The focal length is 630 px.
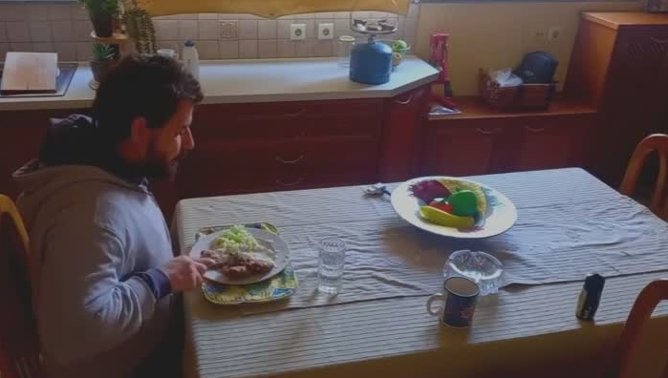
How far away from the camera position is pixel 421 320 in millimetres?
1393

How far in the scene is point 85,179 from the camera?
128cm

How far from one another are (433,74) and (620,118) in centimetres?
118

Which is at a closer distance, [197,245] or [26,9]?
[197,245]

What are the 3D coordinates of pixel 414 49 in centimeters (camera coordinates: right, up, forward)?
(41, 71, 323)

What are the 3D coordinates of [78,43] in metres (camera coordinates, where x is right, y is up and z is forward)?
(-1.15, 0.66, 2.79)

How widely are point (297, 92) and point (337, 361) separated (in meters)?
1.56

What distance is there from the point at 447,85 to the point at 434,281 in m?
1.91

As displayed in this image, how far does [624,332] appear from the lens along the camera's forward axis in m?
1.38

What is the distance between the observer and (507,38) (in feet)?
11.0

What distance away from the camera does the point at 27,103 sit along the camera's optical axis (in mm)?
2333

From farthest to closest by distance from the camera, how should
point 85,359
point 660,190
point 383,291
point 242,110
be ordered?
point 242,110 → point 660,190 → point 383,291 → point 85,359

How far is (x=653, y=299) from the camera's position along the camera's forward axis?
1.32 meters

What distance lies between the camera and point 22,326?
1.38m

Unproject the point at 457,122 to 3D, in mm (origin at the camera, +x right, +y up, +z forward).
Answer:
(589, 318, 3046)

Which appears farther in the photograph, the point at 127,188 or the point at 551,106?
the point at 551,106

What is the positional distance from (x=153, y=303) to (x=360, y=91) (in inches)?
62.7

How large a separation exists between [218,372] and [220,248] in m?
0.40

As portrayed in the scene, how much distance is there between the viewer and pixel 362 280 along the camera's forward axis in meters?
1.52

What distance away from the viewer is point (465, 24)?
3263 mm

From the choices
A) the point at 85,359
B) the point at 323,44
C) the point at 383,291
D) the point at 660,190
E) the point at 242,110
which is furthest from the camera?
the point at 323,44

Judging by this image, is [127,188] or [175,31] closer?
[127,188]

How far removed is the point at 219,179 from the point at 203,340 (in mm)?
1509
